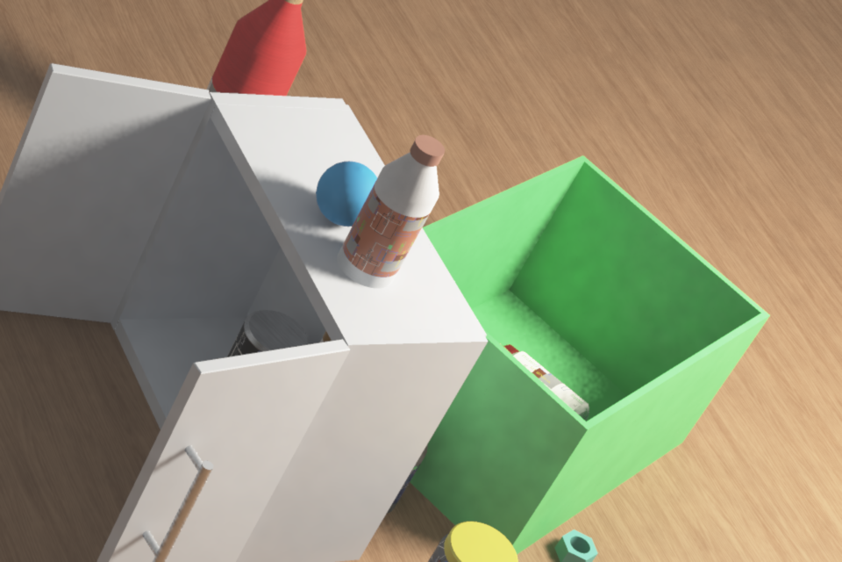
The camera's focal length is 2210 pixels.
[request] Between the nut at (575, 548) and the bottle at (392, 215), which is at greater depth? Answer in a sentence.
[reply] The nut is farther.
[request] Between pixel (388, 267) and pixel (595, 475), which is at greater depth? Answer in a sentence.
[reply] Pixel (595, 475) is farther.
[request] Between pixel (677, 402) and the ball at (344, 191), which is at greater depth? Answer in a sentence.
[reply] Pixel (677, 402) is farther.
